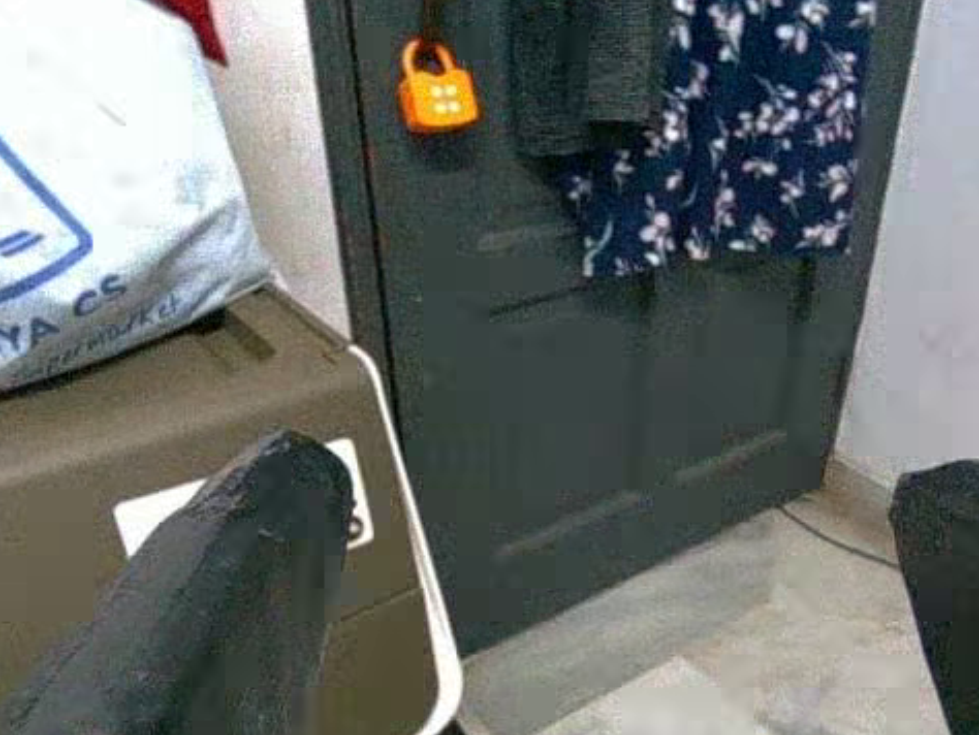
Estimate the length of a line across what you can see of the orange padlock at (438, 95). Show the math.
Real size: about 8.0 cm
Edge pixels: (438, 44), (438, 131)
Size in pixels = 131 - 44 = 87 px
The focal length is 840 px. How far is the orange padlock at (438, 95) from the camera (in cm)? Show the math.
Depth = focal length * real size / size in pixels = 840 * 8.0 / 87 = 77.2 cm
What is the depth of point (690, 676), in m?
1.109
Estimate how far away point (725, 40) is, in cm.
87.1
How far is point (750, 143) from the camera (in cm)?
96.1
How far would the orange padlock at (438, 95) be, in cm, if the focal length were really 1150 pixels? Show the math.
Depth = focal length * real size / size in pixels = 1150 * 8.0 / 87 = 105.7 cm
